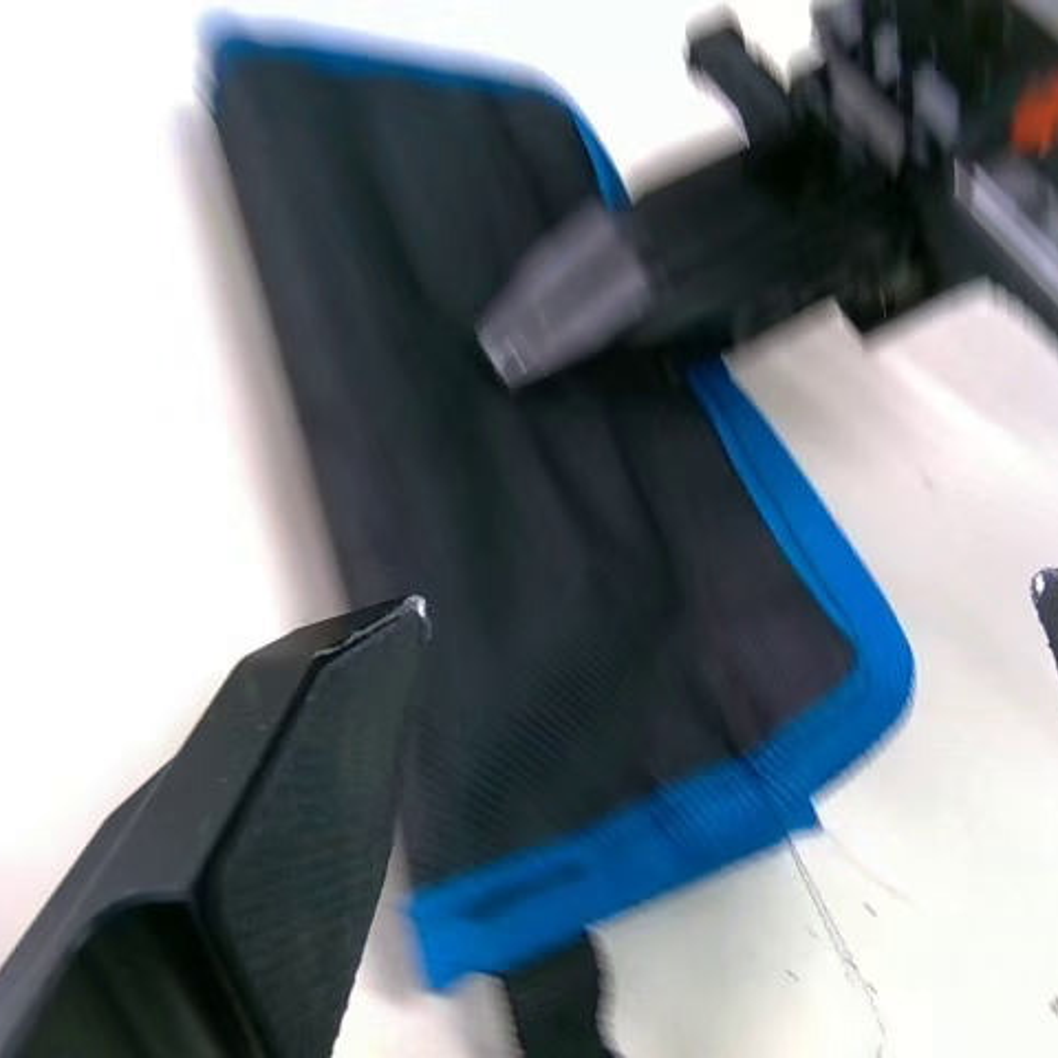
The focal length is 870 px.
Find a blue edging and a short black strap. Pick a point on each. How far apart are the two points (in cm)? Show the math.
Blue edging: pixel (501, 915), depth ≈ 11.2 cm
Short black strap: pixel (554, 992), depth ≈ 11.4 cm
Offset in the image plane ≈ 1.3 cm
Depth offset = 11.4 − 11.2 = 0.2 cm
Total distance = √(offset in the image plane² + depth offset²) = √(1.3² + 0.2²) = 1.3 cm
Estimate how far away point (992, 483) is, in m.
0.225
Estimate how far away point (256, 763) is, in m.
0.063
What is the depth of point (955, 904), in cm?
15.4
